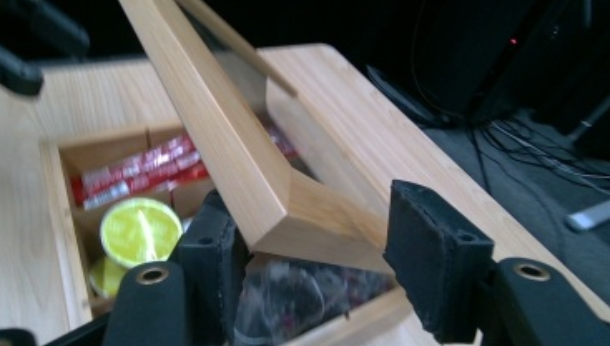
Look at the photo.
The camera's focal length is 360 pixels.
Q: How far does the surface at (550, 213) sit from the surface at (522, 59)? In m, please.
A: 0.627 m
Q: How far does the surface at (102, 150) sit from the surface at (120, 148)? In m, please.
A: 0.014 m
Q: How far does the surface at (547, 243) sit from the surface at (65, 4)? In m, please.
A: 1.981 m
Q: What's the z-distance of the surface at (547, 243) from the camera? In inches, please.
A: 54.1 in
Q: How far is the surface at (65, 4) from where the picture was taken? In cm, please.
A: 128.1 cm
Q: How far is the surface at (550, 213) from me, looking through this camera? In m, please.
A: 1.499 m
